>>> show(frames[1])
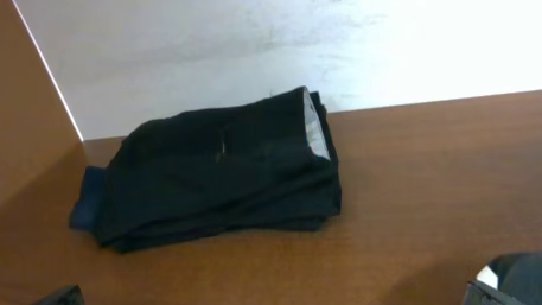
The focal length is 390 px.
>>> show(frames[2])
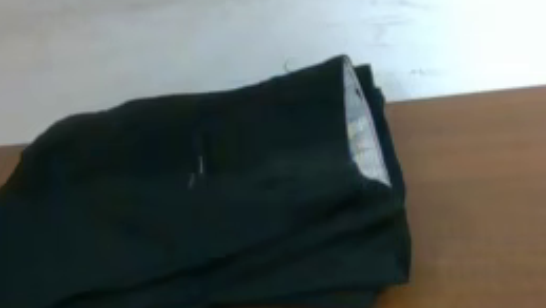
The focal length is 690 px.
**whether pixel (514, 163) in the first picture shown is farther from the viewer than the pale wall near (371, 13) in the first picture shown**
nope

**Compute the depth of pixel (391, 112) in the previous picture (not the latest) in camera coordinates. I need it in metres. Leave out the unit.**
0.590

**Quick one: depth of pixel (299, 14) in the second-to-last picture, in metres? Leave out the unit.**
0.575

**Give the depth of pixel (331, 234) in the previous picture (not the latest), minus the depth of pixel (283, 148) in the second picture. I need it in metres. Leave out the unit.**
-0.092

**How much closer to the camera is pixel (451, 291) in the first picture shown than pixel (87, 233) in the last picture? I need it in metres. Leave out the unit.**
0.125

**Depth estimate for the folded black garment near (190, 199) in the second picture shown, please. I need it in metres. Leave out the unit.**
0.408

